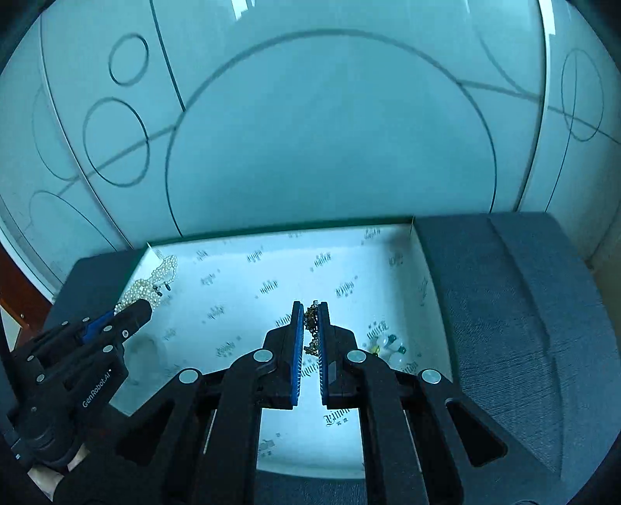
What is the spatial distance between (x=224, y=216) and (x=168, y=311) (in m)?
0.16

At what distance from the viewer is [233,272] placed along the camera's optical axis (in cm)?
25.1

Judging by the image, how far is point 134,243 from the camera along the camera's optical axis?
1.258 feet

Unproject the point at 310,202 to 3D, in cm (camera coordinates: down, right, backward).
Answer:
(-6.3, 0.0, -30.4)

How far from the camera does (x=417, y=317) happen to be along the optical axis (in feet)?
0.58

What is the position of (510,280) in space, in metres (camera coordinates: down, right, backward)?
(0.029, 0.201, -0.177)

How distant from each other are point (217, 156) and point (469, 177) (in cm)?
32.6

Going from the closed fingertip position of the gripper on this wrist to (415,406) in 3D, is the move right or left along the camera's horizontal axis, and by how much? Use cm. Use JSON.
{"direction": "right", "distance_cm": 3.0}

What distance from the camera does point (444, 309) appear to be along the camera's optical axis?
0.15m

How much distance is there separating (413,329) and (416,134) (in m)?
0.21

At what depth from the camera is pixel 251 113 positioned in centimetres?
22.3

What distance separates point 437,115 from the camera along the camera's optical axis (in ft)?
0.68

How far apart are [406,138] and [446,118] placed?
0.06 m

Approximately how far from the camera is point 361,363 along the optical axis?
0.222ft

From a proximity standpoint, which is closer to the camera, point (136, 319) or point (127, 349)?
point (136, 319)

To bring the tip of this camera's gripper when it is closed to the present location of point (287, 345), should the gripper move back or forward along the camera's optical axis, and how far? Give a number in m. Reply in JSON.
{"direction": "back", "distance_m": 0.050}

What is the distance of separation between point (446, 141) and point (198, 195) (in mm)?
331

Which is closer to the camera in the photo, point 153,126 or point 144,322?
point 144,322

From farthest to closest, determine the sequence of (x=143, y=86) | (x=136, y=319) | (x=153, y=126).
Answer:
(x=153, y=126) > (x=143, y=86) > (x=136, y=319)

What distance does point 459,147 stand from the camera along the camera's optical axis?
0.23m

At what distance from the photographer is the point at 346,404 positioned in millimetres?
59

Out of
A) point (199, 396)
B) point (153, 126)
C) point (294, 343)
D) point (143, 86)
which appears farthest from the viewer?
point (153, 126)

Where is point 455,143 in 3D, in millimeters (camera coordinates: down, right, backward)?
(-129, 172, -226)

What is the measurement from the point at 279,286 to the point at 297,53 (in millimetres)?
234

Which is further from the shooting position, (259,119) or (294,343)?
(259,119)

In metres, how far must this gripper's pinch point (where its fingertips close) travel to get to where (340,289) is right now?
0.09

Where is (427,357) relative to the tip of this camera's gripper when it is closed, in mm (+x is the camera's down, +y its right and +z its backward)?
(43, 86, -21)
